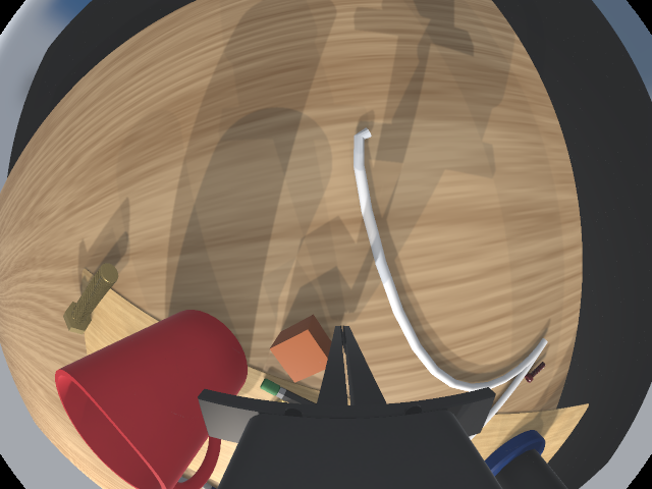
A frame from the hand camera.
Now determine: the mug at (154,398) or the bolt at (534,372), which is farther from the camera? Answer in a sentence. That would be the bolt.
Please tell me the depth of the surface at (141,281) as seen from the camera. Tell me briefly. Roughly 16.0 cm from the viewpoint.
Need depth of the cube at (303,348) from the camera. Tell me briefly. Around 12.5 cm.
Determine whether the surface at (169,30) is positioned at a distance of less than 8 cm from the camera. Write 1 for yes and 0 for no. 0
